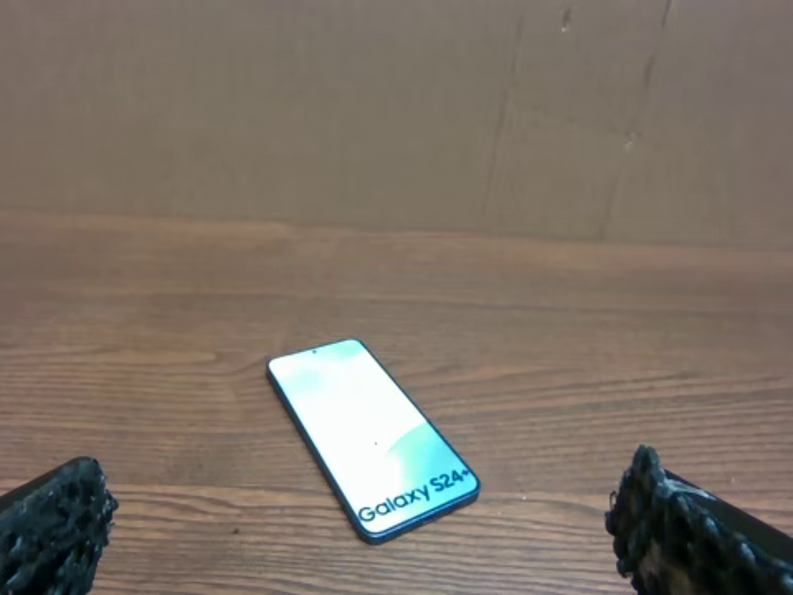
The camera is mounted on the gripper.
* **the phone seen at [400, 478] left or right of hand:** Right
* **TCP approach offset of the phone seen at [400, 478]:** 5.9 in
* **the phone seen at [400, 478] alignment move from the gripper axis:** Right: 0.6 in, down: 5.7 in
